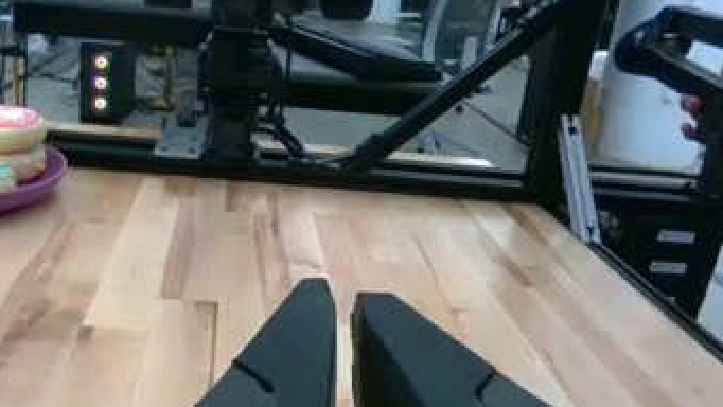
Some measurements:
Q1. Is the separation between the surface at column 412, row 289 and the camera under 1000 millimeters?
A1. Yes

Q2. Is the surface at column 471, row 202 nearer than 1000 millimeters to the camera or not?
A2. Yes

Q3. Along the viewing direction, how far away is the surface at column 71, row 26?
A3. Looks like 993 millimeters.

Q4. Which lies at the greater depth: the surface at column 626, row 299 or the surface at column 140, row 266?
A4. The surface at column 626, row 299 is the more distant one.

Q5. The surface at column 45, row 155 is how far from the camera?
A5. 641 millimeters, roughly.

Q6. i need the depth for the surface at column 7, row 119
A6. 613 millimeters from the camera.

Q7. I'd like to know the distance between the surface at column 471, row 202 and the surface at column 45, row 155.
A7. It's about 466 millimeters.

